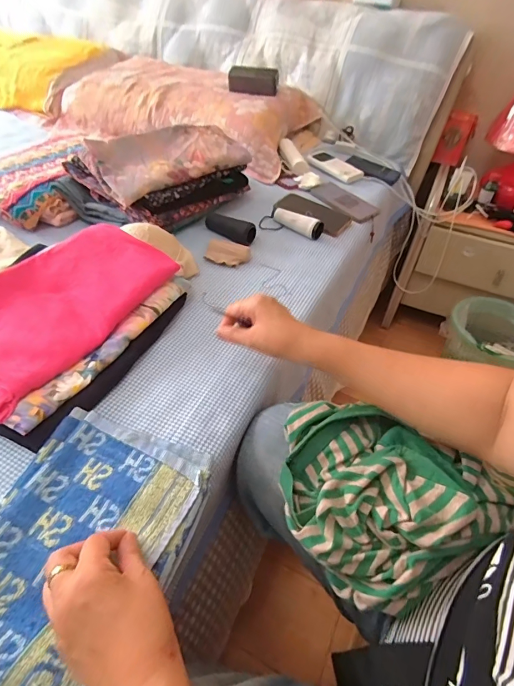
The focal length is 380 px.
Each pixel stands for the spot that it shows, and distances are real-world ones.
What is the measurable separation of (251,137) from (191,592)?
0.923 m

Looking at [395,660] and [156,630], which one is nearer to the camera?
[156,630]

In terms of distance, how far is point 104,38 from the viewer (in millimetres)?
1324

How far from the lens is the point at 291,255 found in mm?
748

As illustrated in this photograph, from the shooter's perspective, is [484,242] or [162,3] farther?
[162,3]

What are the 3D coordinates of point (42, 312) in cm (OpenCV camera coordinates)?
(-28.5, -4.1, 50.6)

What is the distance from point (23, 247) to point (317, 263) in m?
0.524

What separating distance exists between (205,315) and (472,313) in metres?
0.890

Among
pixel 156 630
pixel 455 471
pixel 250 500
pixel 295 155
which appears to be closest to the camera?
pixel 156 630

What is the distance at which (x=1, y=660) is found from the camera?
284 mm

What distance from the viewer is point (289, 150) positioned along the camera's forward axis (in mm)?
1002

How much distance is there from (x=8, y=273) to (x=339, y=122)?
1018 mm

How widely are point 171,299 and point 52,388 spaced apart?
206mm

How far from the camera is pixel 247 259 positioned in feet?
2.300

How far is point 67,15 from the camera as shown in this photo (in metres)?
1.339

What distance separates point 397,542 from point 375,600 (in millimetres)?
54

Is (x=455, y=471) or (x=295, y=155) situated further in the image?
(x=295, y=155)

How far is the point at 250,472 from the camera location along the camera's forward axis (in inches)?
19.16

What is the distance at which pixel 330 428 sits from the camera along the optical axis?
17.60 inches

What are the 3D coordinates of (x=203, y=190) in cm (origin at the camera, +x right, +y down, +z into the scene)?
(-10.4, -29.9, 75.1)

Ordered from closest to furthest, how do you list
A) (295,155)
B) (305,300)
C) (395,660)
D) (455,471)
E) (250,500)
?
(395,660) → (455,471) → (250,500) → (305,300) → (295,155)

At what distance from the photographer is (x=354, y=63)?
1070 mm

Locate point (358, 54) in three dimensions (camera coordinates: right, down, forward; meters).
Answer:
(0.279, -0.790, 1.045)
